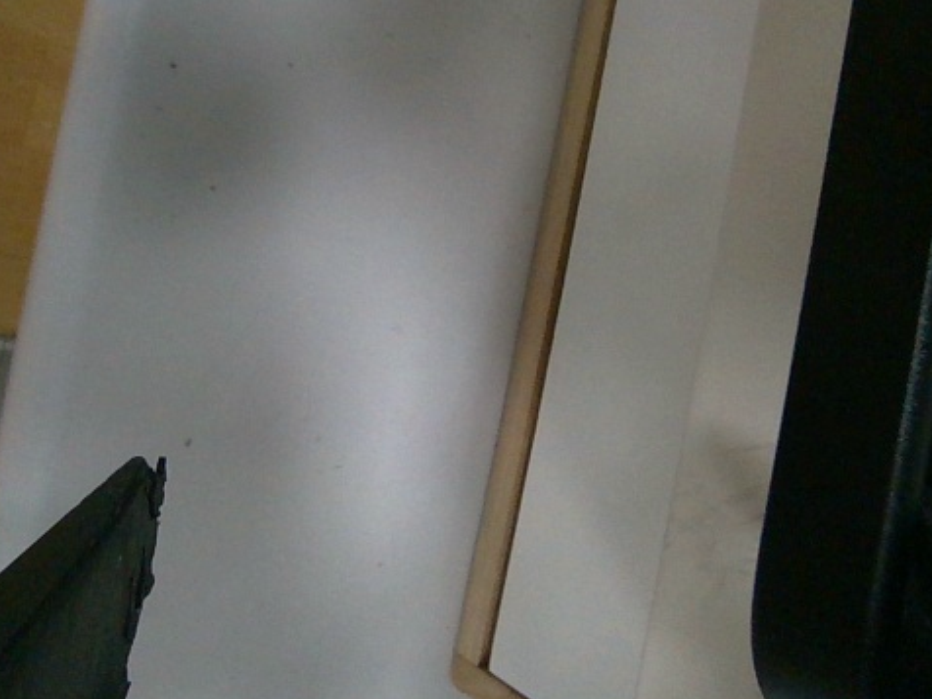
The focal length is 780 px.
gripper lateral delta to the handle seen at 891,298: Right: 44 millimetres
